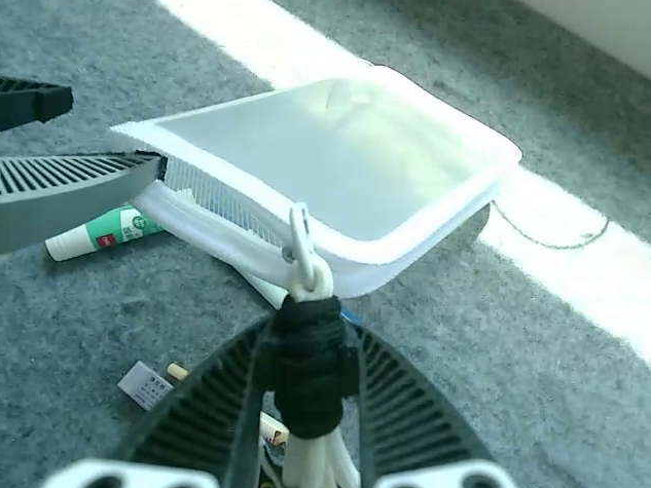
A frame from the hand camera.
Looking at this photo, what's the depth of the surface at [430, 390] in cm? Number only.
9.7
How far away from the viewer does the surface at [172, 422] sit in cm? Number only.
8.7
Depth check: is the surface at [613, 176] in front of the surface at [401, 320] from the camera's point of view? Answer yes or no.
no
